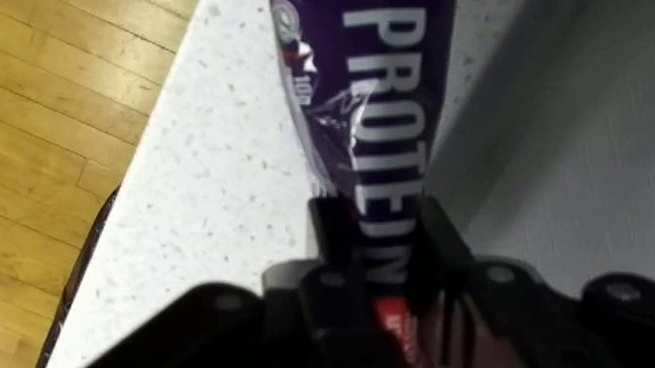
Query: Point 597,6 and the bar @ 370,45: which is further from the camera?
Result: Point 597,6.
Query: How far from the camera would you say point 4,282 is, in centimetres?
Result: Around 132.2 centimetres.
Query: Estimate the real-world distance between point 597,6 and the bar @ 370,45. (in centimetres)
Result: Around 11.6 centimetres.
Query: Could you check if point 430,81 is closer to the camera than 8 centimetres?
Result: No.
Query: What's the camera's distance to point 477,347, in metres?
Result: Around 0.122 metres.
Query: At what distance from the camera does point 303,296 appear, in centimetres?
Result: Around 12.5 centimetres.
